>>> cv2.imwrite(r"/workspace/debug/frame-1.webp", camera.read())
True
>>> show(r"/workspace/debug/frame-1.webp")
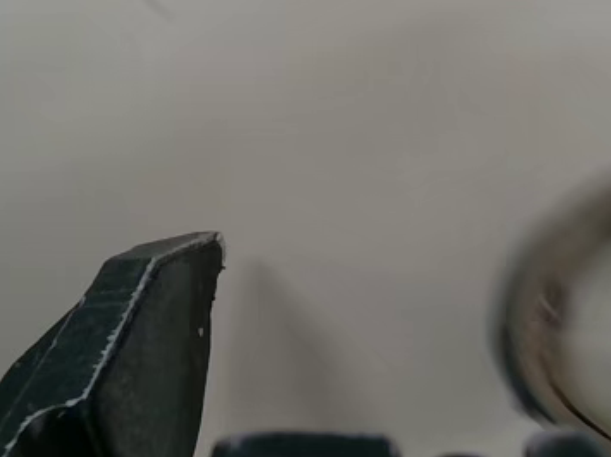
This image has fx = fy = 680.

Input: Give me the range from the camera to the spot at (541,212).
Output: 111 mm
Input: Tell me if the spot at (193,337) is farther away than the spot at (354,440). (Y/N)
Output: Y
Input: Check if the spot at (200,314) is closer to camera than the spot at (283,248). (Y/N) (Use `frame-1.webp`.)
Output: Y
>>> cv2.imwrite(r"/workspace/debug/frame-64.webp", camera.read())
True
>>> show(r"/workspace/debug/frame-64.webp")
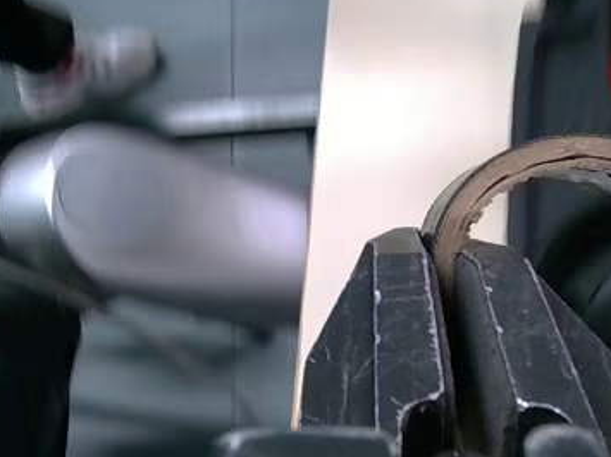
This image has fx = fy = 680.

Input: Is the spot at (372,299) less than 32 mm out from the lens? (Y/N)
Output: N
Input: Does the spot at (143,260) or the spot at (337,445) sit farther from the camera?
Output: The spot at (143,260)
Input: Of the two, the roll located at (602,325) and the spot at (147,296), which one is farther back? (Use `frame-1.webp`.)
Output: The roll located at (602,325)
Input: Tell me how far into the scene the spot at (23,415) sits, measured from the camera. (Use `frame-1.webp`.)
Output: 61 mm
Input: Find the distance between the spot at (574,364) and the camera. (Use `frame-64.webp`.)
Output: 62 mm
